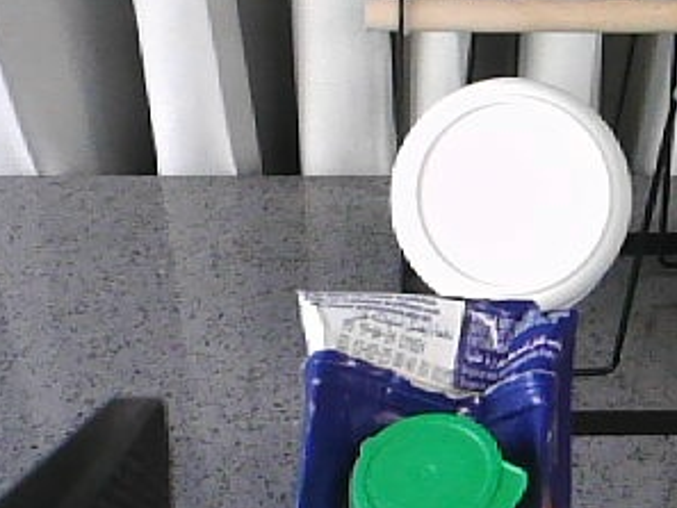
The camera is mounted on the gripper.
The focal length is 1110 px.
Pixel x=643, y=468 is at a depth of 47.0 cm.
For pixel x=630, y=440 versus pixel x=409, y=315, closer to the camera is pixel x=409, y=315.
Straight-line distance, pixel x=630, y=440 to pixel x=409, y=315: 26.3 cm.
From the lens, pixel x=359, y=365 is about 24.3 cm away.
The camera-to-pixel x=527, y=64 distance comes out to 59.4 cm.
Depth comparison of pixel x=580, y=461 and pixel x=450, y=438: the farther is pixel x=580, y=461.
